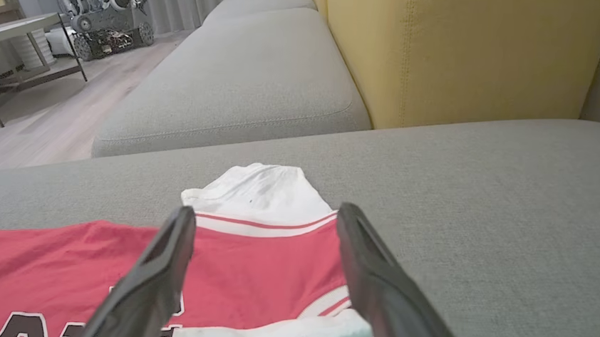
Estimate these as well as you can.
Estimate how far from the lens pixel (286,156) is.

43.4 cm.

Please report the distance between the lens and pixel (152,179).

41.1 cm.

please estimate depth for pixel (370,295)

8.1 cm.

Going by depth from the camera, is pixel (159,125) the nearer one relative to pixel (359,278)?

No.

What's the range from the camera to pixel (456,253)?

27.9 cm.

